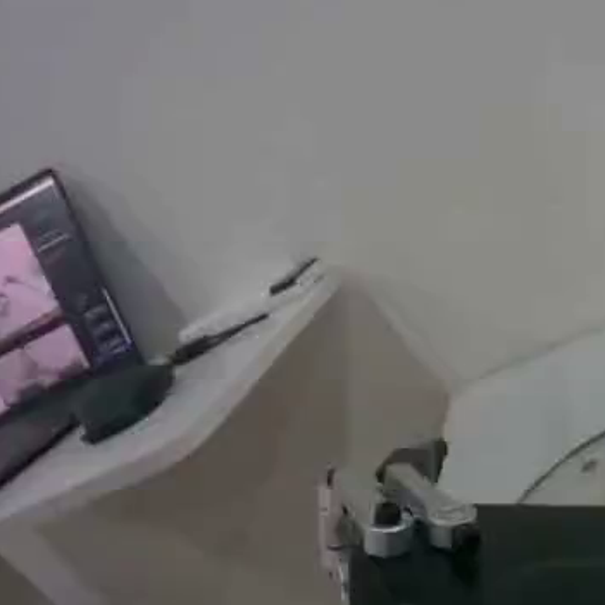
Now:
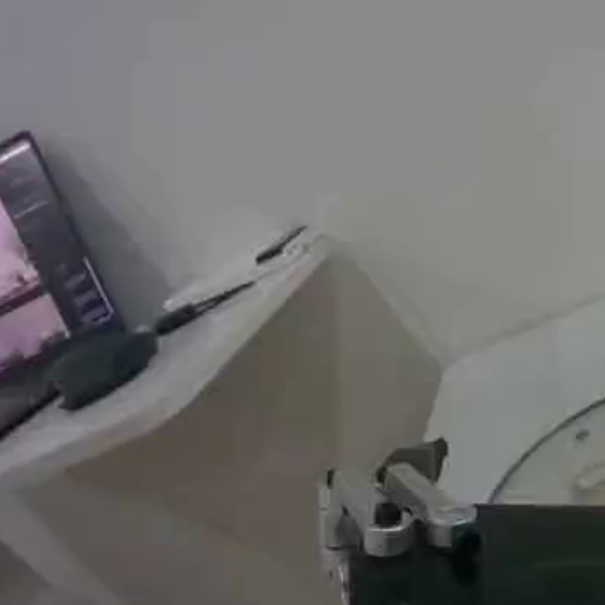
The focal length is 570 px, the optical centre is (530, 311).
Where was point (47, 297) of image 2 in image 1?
[66, 327]
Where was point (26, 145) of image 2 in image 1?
[50, 181]
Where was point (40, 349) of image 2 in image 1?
[59, 378]
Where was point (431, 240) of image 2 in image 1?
[441, 270]
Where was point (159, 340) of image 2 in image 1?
[176, 371]
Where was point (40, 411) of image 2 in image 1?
[61, 440]
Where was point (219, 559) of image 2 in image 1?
[228, 584]
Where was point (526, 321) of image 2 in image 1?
[533, 348]
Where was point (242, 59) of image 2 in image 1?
[259, 98]
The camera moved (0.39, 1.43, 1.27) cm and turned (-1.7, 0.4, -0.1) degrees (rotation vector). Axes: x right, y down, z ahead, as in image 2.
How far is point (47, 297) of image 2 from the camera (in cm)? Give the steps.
Match in image 1: (66, 327)
Lens distortion: too large to triangulate
Estimated depth ≈ 63.6 cm
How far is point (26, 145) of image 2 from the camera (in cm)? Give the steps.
Match in image 1: (50, 181)
Lens distortion: small
Without the rotation = (50, 181) rotated by (1.7, -0.4, 0.1) degrees = (40, 161)
Disparity in y = 161 - 145 = 16 px
Pixels from centre = 161 - 311 = -150 px
Depth = (focal length × move down - pixels from centre × move ahead) / disparity = (570 × 1.43 - (-150) × 1.27) / 16 = (815.1 - (-190.5)) / 16 = 1005.6 / 16 = 62.9 cm
